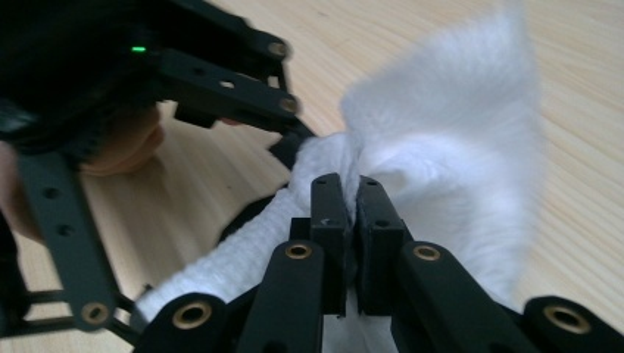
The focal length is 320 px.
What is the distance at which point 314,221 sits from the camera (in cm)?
7.4

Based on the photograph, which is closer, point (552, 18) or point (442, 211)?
point (442, 211)

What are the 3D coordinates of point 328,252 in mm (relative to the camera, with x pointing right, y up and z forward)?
(4, -17, 73)

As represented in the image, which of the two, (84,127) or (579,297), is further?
(579,297)

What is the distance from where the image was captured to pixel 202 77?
0.357ft

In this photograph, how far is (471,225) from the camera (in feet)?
0.440

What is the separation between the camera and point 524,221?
140mm

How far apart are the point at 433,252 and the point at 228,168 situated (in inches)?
5.52

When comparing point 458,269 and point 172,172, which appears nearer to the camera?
point 458,269

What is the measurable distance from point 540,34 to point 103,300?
0.300 metres

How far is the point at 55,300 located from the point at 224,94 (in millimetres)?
77

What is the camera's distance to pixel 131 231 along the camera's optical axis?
0.546 ft

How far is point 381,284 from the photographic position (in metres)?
0.074

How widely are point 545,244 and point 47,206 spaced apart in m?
0.186

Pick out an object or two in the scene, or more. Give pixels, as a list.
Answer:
- wipe [442,147]

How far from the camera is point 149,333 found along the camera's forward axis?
0.050 m

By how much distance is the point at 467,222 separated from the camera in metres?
0.135

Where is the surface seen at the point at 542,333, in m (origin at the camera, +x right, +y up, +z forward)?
(0.037, -0.025, 0.050)
